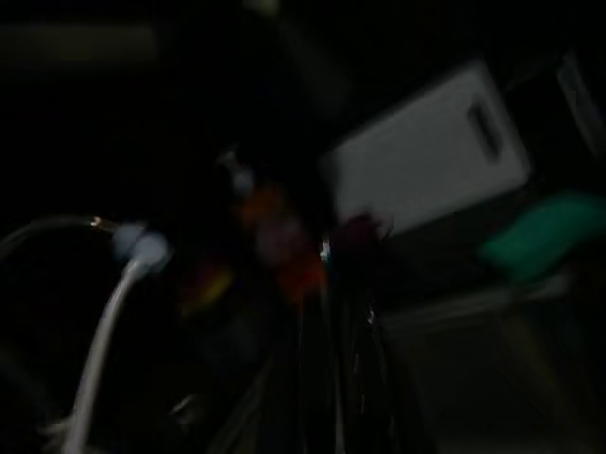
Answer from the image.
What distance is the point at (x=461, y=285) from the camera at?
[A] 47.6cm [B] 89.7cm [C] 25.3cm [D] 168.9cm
[A]
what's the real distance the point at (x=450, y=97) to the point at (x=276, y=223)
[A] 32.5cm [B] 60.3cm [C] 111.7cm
[A]
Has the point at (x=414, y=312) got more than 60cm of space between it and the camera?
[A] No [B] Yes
[A]
